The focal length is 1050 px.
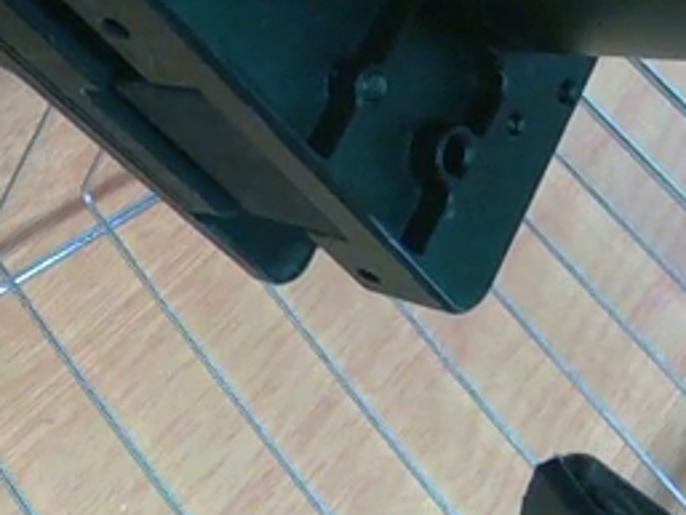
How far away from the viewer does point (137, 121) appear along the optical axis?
115 mm

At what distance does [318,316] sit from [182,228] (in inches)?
1.97

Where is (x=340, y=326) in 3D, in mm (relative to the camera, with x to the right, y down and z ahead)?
(-2, 21, 330)

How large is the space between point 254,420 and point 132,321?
1.78 inches

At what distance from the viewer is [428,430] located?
326 mm

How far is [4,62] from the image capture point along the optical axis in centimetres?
11.8

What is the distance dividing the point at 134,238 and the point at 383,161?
0.709 feet

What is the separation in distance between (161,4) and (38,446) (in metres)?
0.216

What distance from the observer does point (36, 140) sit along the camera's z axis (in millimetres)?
312

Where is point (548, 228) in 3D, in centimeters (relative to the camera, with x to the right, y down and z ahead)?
(7.1, -1.1, 38.2)

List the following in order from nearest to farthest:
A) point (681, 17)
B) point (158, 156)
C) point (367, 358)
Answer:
point (681, 17)
point (158, 156)
point (367, 358)

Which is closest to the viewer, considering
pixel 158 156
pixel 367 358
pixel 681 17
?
pixel 681 17

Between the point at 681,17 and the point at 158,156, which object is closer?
the point at 681,17

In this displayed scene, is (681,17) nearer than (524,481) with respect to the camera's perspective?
Yes

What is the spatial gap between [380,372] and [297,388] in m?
0.028

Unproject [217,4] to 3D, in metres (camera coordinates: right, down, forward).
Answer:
(-0.011, -0.022, 0.090)

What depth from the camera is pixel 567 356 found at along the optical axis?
0.359 m

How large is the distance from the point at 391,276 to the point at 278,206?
0.050 ft

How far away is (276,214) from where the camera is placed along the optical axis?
0.123 m

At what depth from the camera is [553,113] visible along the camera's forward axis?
13.1 centimetres

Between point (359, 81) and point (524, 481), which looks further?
point (524, 481)

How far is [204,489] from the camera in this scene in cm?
29.1

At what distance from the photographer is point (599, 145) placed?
410mm
